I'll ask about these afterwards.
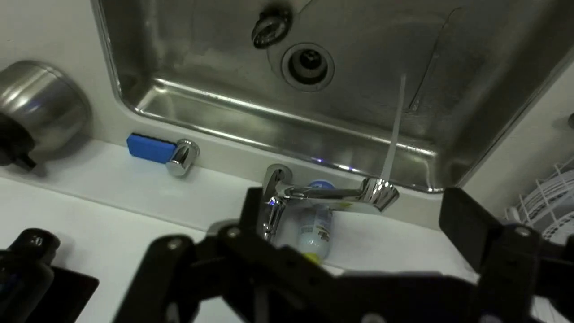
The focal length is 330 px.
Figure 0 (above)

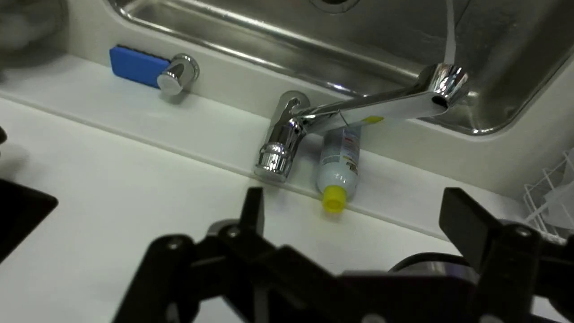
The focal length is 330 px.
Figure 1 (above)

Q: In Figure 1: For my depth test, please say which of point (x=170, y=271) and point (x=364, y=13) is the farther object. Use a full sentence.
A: Comparing how far point (x=170, y=271) and point (x=364, y=13) are from the camera, the farther is point (x=364, y=13).
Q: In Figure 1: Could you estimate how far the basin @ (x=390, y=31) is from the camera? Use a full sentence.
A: Along the camera's viewing axis, the basin @ (x=390, y=31) is 63.3 cm out.
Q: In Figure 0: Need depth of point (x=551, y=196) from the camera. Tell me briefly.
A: The camera depth at point (x=551, y=196) is 56.3 cm.
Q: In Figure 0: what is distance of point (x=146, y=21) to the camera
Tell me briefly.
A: Point (x=146, y=21) is at a depth of 67.2 cm.
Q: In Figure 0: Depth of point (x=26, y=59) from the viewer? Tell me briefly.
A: The distance between the lens and point (x=26, y=59) is 63.8 cm.
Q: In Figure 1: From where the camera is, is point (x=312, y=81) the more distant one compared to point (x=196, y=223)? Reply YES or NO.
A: YES
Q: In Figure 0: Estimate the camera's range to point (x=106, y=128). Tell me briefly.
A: The distance between the lens and point (x=106, y=128) is 73.3 cm.
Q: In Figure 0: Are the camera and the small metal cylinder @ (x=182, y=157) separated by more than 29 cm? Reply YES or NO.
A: YES
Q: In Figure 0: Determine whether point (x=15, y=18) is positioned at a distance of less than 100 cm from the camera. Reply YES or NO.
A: YES
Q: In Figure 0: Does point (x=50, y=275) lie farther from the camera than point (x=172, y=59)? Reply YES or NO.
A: NO
